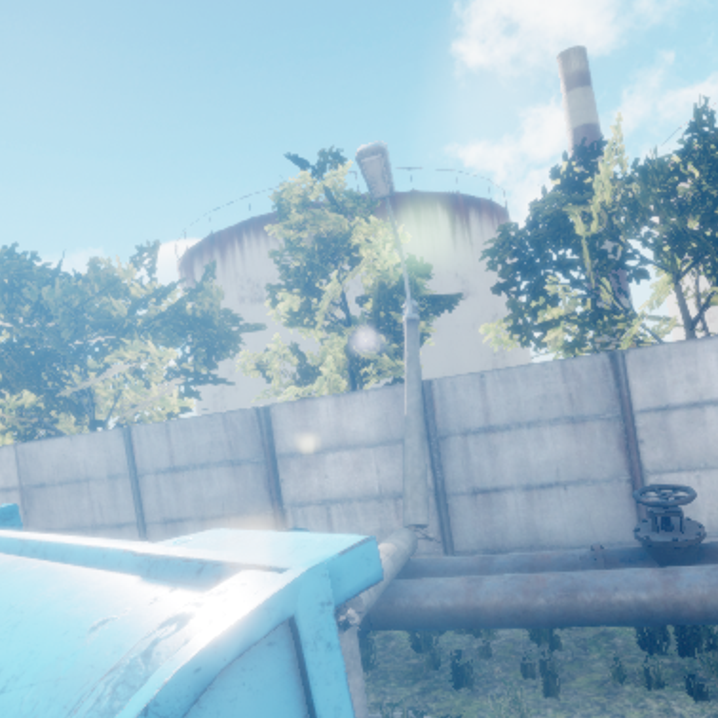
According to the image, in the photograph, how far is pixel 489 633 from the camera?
8.28 metres

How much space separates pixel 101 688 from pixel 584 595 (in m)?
5.75

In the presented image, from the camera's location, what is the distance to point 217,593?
2139mm

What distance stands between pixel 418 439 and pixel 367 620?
2948 mm

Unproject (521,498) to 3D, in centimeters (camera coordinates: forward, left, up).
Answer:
(949, -252, -221)

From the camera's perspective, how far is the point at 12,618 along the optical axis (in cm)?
289

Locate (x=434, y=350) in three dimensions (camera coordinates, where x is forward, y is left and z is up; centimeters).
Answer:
(7831, -942, 78)

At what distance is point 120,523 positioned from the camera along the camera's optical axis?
1149cm

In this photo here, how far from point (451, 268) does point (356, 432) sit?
7320cm

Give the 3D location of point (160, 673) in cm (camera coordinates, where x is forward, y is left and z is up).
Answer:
(169, 58, -92)

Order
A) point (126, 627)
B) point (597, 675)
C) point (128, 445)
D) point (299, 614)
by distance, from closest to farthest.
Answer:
point (299, 614) → point (126, 627) → point (597, 675) → point (128, 445)

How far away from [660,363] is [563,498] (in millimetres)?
2418

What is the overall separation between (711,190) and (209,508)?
34.7 feet

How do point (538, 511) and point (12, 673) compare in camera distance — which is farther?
point (538, 511)

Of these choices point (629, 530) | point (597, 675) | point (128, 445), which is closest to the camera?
point (597, 675)

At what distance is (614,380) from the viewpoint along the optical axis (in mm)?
9209

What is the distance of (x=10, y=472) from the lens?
12421 millimetres

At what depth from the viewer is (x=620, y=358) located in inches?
360

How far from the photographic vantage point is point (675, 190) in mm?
12281

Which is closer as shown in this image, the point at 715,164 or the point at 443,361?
the point at 715,164

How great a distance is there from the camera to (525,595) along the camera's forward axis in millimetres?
6538

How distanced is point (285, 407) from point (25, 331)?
7.91 metres

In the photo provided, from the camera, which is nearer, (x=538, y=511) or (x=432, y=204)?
(x=538, y=511)
